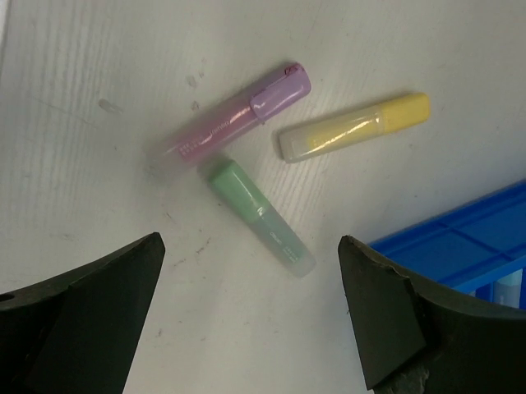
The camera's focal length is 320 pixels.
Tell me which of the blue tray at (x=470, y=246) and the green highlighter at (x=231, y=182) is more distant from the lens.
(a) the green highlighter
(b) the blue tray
b
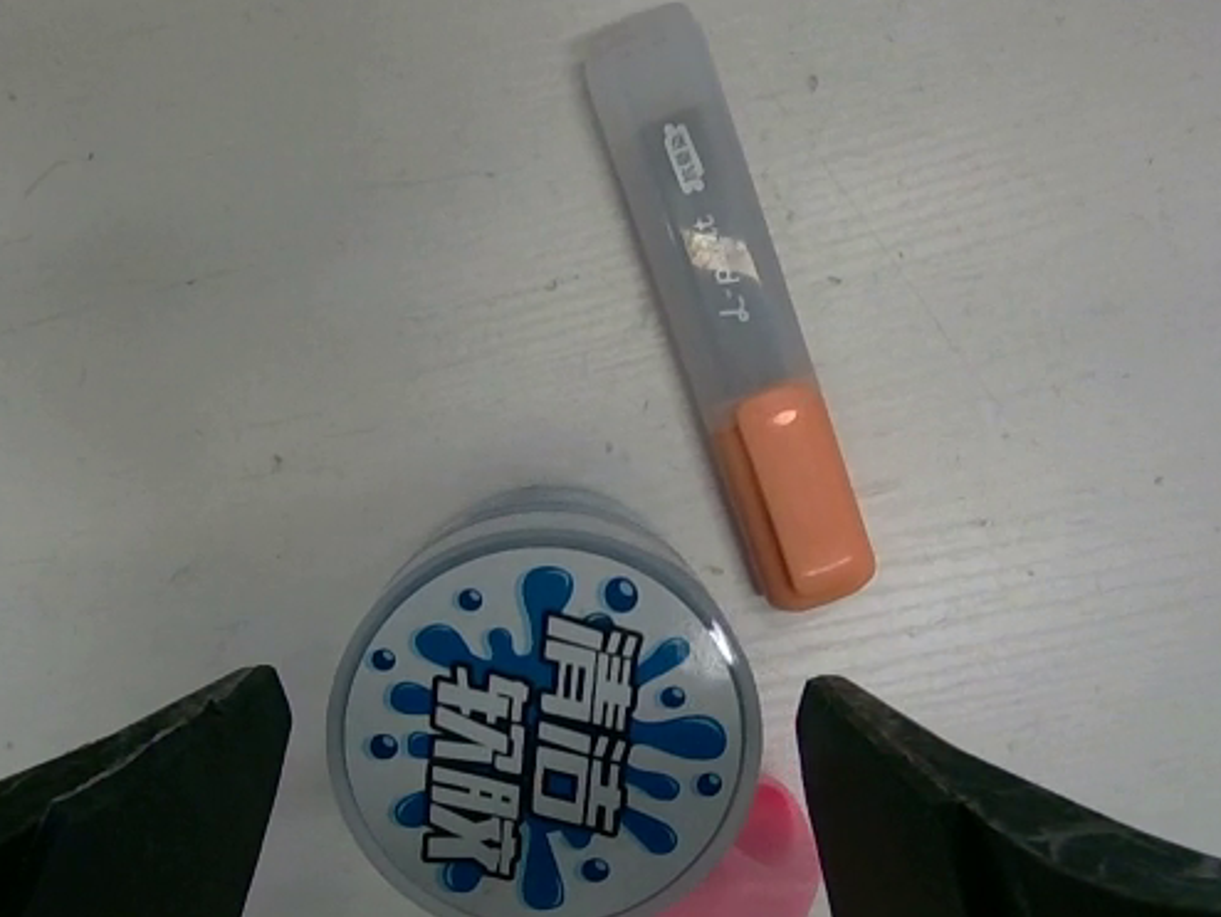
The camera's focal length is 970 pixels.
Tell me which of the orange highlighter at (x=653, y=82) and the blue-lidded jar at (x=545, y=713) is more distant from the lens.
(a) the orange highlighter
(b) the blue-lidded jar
a
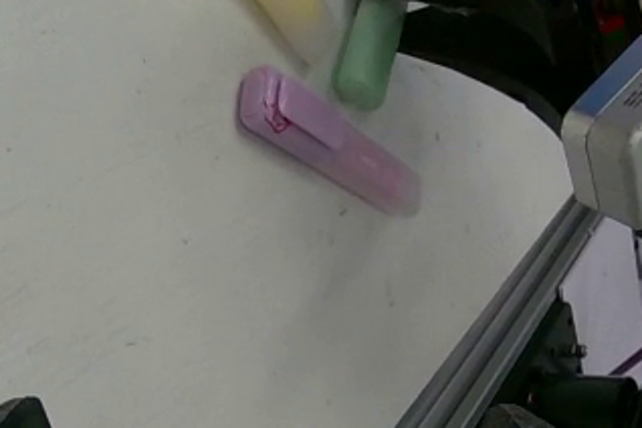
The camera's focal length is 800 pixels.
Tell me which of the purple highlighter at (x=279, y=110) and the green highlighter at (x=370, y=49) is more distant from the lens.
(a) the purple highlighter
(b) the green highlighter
b
